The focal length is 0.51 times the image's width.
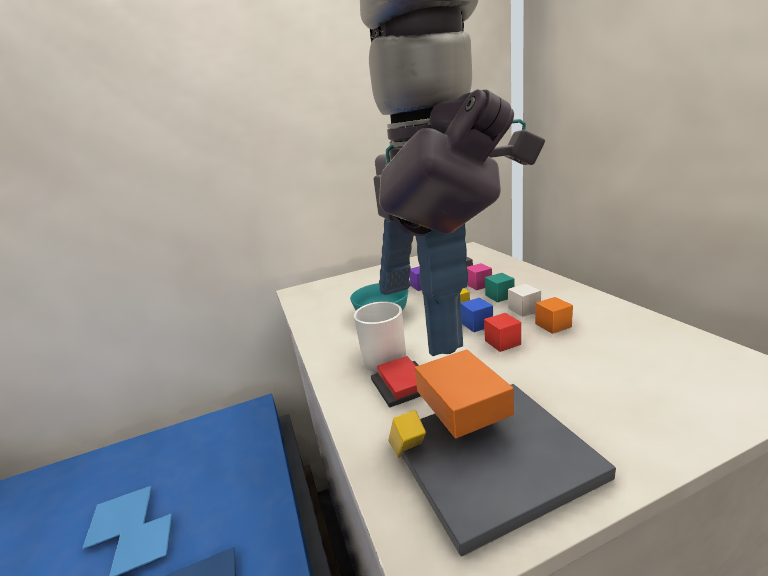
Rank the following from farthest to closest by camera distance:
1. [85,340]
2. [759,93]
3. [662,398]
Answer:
1. [85,340]
2. [759,93]
3. [662,398]

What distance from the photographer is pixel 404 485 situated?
458mm

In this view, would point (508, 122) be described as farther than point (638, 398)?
No

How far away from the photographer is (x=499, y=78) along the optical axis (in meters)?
1.186

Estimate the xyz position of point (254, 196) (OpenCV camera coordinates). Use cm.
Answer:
(-33.7, -23.8, 104.6)

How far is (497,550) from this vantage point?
377 mm

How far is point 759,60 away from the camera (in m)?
0.730

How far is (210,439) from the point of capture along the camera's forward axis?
3.245 feet

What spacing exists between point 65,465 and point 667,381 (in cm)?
126.8

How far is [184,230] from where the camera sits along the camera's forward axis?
1.012 metres

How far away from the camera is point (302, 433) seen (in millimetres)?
1330

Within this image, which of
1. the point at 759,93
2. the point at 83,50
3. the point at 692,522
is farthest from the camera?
the point at 83,50

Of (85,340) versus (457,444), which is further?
(85,340)

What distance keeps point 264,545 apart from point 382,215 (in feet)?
2.191

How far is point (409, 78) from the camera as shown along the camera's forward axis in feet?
0.950

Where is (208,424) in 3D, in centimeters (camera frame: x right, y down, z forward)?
(-45.5, 35.4, 104.3)

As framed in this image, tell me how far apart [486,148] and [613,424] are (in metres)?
0.416

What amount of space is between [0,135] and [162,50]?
0.373 meters

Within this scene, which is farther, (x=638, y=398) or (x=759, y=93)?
(x=759, y=93)

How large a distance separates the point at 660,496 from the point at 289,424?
946mm

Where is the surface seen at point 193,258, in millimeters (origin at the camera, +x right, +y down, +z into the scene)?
(-492, -76, 1040)

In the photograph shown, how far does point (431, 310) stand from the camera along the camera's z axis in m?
0.385

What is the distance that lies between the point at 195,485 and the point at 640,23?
141.3cm
